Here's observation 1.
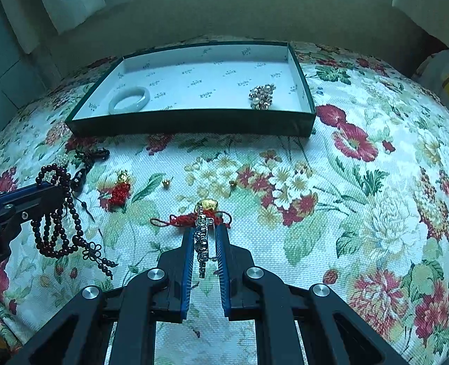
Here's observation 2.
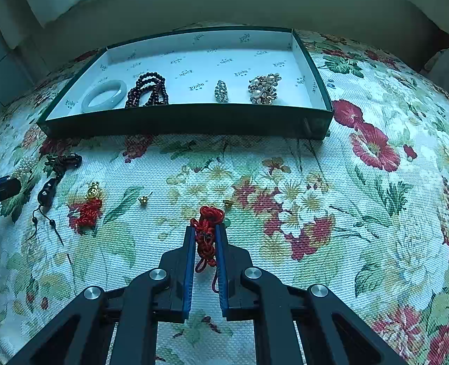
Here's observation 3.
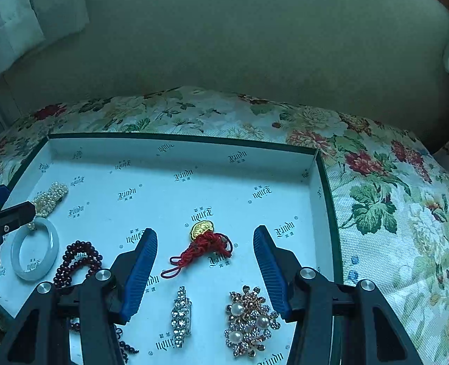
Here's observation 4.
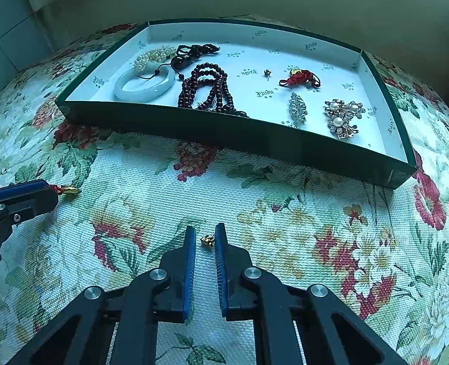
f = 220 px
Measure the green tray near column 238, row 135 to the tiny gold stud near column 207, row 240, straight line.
Close to 7.4 cm.

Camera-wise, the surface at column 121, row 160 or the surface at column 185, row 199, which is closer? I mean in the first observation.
the surface at column 185, row 199

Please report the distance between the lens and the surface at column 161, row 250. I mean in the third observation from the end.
That's 14.0 cm.

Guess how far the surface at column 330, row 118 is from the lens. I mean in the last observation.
Somewhere near 18.3 cm.

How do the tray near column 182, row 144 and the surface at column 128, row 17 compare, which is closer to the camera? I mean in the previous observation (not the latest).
It looks like the tray near column 182, row 144 is nearer.

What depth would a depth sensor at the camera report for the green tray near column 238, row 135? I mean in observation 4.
Approximately 14.7 cm.

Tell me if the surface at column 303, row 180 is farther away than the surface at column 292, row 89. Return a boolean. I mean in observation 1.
False

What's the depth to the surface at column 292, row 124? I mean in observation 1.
It's about 21.5 cm away.

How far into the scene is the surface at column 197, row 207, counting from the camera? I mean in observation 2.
15.6 cm or so.

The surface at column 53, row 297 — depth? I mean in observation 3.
Depth: 5.1 cm.

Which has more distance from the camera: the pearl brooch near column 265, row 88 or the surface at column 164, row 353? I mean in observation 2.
I think the pearl brooch near column 265, row 88.

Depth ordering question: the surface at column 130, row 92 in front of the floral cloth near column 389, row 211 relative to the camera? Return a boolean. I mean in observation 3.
False

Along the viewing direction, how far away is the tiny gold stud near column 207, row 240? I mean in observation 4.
The camera is 12.5 cm from the tiny gold stud near column 207, row 240.

